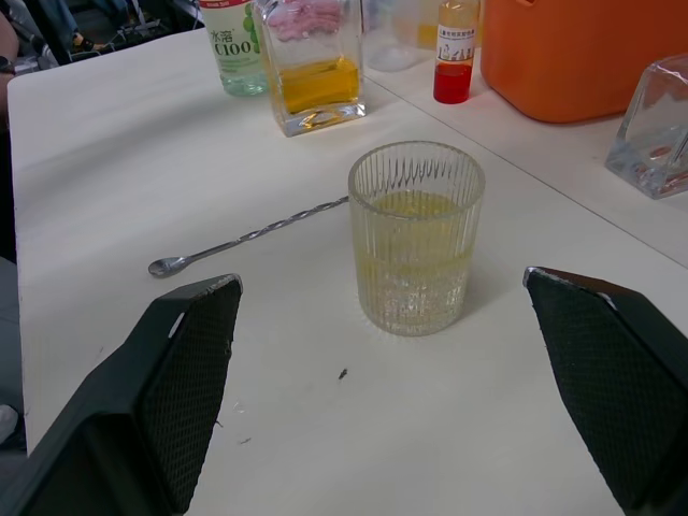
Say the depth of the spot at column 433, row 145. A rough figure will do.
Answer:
Approx. 24 centimetres
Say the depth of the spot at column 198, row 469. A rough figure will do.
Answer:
Approx. 8 centimetres
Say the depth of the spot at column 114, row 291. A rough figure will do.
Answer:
Approx. 29 centimetres
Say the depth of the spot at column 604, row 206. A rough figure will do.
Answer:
Approx. 32 centimetres
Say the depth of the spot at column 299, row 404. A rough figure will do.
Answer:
Approx. 23 centimetres
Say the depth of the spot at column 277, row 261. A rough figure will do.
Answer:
Approx. 30 centimetres
